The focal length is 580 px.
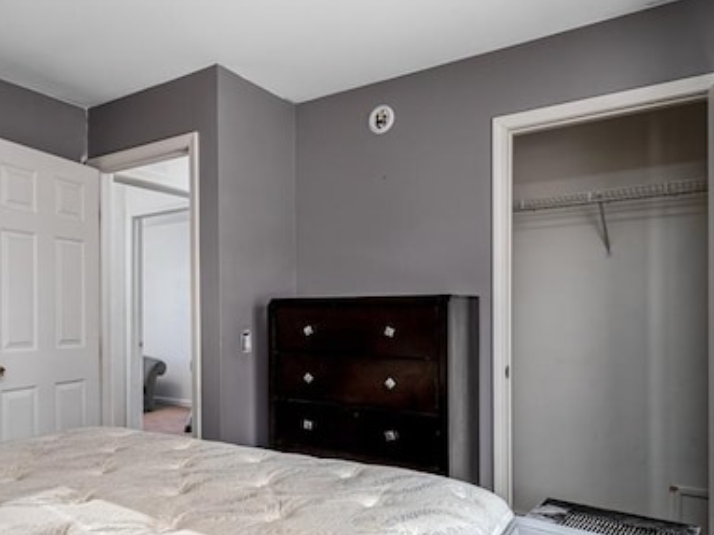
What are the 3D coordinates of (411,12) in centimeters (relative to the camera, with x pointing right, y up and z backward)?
(20, 104, -253)

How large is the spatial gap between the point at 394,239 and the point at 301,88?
3.18ft

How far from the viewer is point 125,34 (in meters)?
2.52

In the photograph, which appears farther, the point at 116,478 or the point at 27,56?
the point at 27,56

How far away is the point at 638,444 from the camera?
306cm

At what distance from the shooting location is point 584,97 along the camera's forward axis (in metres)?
2.74

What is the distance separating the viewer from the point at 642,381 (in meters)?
3.07

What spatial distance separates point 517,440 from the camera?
3.33 meters

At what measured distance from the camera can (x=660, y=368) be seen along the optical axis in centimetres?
304

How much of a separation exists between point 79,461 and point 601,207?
2.78 meters

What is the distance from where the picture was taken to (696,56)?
8.38ft

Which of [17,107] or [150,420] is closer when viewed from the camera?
[17,107]

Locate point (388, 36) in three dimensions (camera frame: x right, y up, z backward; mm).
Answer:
(119, 1018, -2722)

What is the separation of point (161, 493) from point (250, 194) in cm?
208

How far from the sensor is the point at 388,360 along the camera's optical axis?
251 cm

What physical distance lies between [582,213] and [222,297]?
191 centimetres

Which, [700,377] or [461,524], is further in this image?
[700,377]

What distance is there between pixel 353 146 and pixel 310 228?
0.50 meters

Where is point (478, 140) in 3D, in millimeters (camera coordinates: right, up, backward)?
(547, 587, -2920)

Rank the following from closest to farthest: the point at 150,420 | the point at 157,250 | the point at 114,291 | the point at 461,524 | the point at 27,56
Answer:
the point at 461,524
the point at 27,56
the point at 114,291
the point at 150,420
the point at 157,250

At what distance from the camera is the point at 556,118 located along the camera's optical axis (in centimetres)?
277

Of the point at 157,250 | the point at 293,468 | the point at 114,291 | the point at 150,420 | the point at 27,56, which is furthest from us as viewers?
the point at 157,250

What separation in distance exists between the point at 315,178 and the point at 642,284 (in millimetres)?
1738
